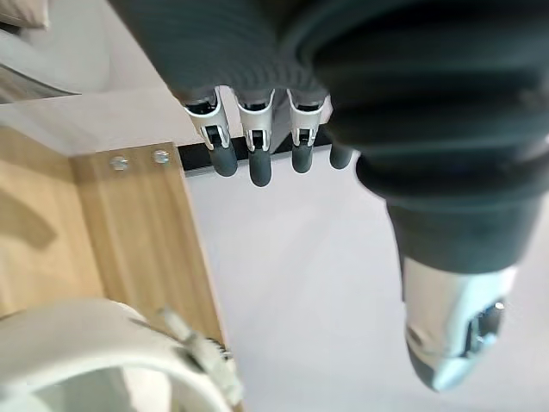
Relative to the camera, the point at (513, 47) sits at a depth of 3.7 centimeters.
Ranking the point at (489, 76) and the point at (29, 322) by depth, the farther comes out as the point at (29, 322).
The distance between the camera and the point at (351, 168) comes out to 27.7 centimeters.
Measured from the camera, the point at (35, 129) is 16.9 centimeters away.
The point at (489, 76) and the point at (351, 168) sit about 24.3 centimeters from each other.
The picture puts the point at (141, 345) at a depth of 9.2 centimeters.
